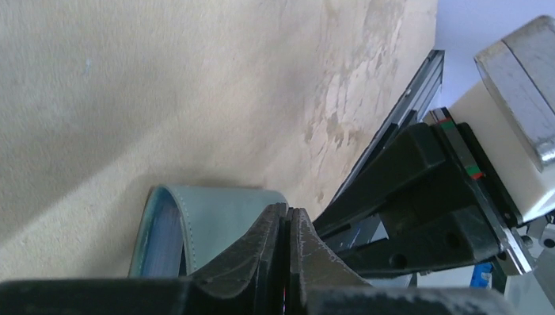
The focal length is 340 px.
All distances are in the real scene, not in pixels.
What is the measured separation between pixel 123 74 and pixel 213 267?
0.370 ft

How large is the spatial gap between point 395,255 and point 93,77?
0.16m

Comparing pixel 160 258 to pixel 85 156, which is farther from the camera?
pixel 160 258

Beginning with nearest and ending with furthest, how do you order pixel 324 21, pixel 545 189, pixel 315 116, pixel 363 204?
pixel 545 189, pixel 363 204, pixel 324 21, pixel 315 116

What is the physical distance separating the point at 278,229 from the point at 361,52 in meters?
0.30

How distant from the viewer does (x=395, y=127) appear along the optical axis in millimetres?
508

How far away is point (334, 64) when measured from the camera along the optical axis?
31.7 cm

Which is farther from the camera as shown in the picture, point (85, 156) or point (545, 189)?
point (85, 156)

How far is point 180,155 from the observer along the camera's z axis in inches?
7.65

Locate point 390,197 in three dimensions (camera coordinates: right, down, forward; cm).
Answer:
(5.8, 2.0, 17.2)

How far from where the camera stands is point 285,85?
0.854 ft

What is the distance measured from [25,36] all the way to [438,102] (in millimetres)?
750

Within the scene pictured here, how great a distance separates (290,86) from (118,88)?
0.14m

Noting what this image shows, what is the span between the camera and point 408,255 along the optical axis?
0.16 m

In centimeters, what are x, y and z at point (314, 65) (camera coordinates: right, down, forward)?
(3.2, -7.8, 28.9)

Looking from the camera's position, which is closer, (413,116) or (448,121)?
(448,121)

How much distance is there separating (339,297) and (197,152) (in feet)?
0.59

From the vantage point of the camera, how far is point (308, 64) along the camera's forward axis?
281 millimetres

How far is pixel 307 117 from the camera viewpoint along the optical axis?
298mm

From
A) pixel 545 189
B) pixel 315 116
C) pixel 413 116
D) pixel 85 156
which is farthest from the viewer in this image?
pixel 413 116

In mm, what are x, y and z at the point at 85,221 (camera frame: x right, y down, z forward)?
(-85, 29, 159)

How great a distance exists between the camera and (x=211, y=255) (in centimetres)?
17.5

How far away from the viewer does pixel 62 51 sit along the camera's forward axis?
13.7 cm
